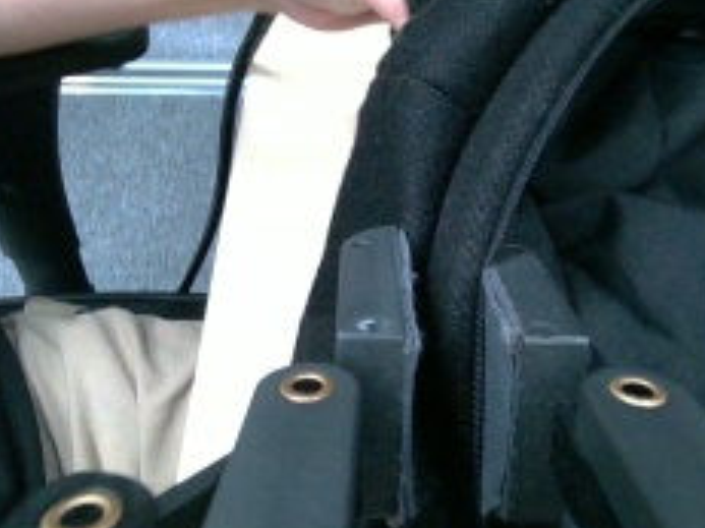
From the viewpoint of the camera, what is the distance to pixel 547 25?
0.091 metres

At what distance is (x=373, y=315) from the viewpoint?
0.258ft

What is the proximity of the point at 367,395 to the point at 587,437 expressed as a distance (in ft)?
0.081

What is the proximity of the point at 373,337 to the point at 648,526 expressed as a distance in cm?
3.3

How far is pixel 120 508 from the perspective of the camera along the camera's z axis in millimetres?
56

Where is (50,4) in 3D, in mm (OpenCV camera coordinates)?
(-134, -115, 290)

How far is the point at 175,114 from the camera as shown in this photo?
47.52 inches

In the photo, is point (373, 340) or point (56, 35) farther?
point (56, 35)

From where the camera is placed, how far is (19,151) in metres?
0.441

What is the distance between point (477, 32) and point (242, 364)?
0.246 metres

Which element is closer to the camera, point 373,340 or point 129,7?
point 373,340

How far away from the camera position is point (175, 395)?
1.342ft

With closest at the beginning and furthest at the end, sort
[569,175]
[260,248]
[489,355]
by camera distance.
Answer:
[489,355] < [569,175] < [260,248]

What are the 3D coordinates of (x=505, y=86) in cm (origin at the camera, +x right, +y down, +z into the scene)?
(2.1, -2.4, 8.9)

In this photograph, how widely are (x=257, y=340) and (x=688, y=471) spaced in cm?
27.4

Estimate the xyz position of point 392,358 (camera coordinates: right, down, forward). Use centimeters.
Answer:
(0.5, 1.1, 7.6)

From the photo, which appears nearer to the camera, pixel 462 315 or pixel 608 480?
pixel 608 480

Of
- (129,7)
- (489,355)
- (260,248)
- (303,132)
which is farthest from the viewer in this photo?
(303,132)

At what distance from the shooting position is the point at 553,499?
7.9 cm

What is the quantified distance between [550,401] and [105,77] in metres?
1.334

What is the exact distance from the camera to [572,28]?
0.087 metres

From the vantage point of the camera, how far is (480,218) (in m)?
0.087

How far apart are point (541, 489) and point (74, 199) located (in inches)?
46.08
